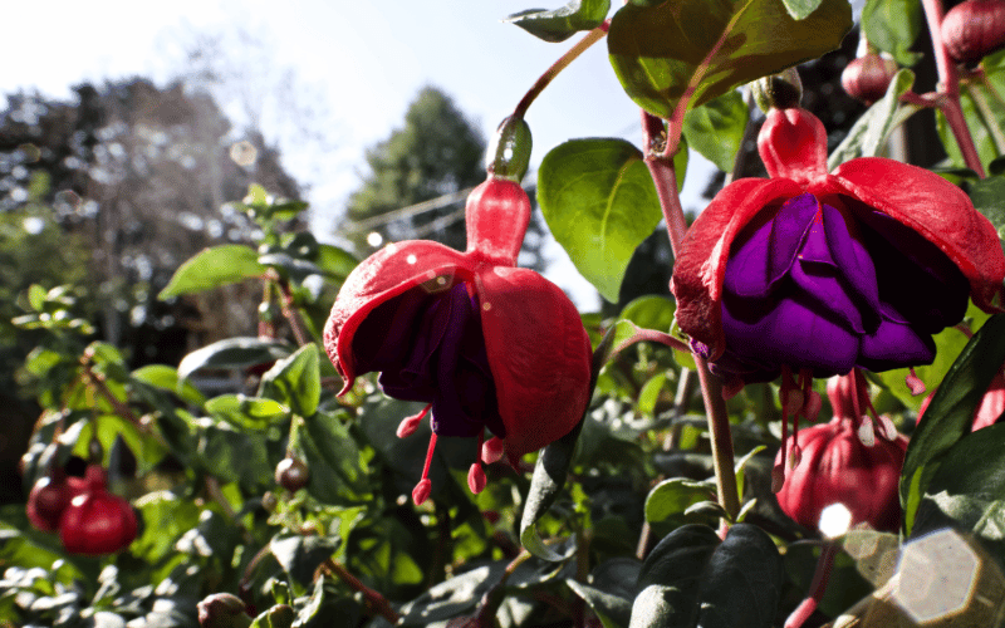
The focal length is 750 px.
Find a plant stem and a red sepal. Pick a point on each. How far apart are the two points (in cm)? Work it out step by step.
Plant stem: pixel (702, 368), depth ≈ 16.6 cm
Red sepal: pixel (534, 357), depth ≈ 12.4 cm
Offset in the image plane ≈ 3.9 cm
Depth offset = 16.6 − 12.4 = 4.2 cm
Total distance = √(offset in the image plane² + depth offset²) = √(3.9² + 4.2²) = 5.7 cm
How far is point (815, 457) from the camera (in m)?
0.173
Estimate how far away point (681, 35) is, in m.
0.137
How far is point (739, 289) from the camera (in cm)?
11.7
